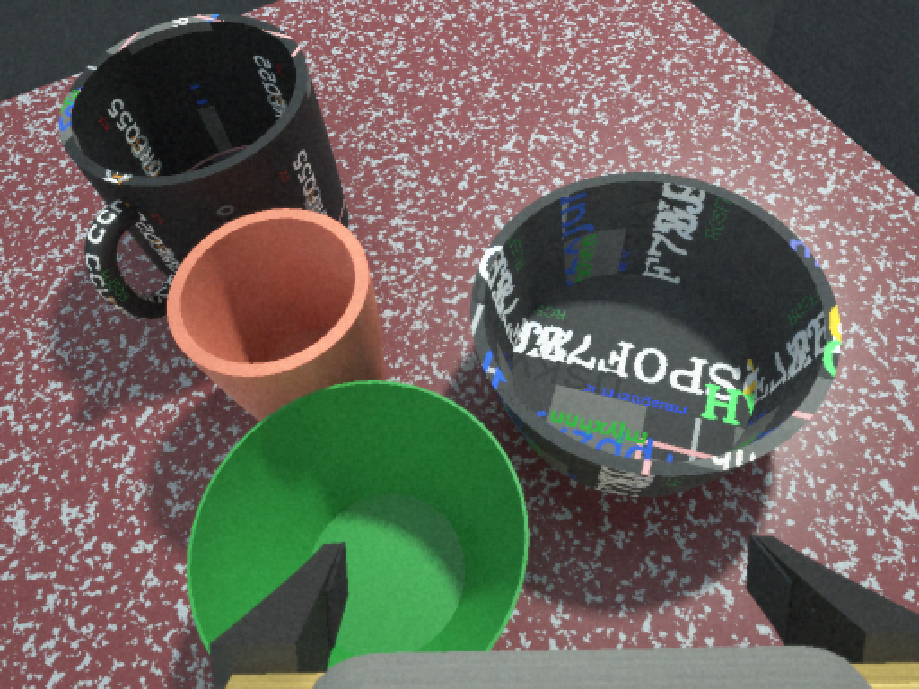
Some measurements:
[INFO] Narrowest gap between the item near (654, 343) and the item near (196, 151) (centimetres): 7.7 cm
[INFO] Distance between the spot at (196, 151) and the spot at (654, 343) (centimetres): 22.3 cm
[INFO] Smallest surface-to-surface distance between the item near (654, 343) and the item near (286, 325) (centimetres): 3.2 cm
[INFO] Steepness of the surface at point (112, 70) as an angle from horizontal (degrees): 89°
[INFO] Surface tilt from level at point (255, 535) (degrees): 66°
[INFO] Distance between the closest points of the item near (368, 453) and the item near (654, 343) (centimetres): 1.1 cm
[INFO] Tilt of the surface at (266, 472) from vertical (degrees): 20°
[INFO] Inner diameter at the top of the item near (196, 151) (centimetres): 8.3 cm
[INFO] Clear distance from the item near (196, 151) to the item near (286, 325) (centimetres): 1.0 cm
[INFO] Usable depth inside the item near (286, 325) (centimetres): 6.2 cm
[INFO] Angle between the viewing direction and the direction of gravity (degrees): 31°
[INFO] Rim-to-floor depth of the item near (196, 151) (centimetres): 7.0 cm
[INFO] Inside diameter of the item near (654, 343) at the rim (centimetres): 10.9 cm
